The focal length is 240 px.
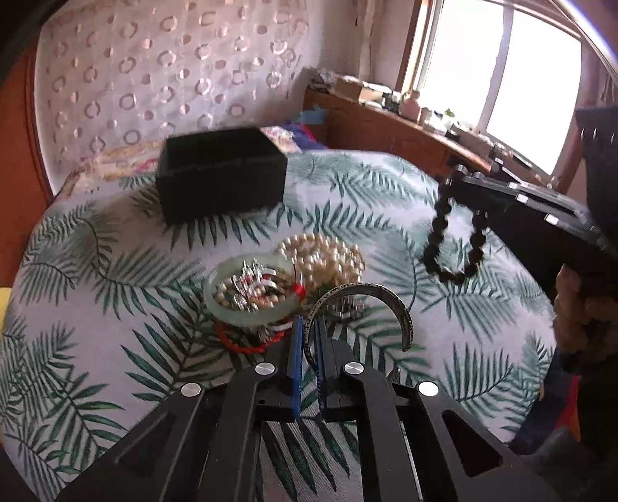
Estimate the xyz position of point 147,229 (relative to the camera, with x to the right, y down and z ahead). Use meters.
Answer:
(-0.162, -0.024, 0.200)

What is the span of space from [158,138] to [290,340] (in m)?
2.147

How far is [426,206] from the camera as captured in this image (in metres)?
0.319

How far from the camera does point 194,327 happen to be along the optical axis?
0.464 feet

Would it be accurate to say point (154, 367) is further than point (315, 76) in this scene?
No

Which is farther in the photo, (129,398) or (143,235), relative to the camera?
(143,235)

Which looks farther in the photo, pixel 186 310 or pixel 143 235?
pixel 143 235

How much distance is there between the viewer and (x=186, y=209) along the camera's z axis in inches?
8.09

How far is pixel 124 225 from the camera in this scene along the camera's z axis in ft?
0.651

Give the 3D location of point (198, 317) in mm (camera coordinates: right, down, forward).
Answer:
(-77, 45, 147)

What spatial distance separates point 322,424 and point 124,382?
127 millimetres

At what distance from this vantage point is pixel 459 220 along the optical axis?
1.030 ft

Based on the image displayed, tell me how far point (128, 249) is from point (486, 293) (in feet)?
1.218

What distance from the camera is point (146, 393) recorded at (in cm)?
10.0

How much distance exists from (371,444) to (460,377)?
14.5cm

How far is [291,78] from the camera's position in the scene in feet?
5.780

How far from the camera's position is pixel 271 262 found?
0.570ft

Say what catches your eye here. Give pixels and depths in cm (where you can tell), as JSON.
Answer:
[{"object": "dark wooden bead bracelet", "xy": [452, 247]}, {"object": "black open box", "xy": [222, 173], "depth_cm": 19.7}, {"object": "pale green bangle", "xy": [251, 292]}, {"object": "silver open cuff bracelet", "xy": [381, 305]}]
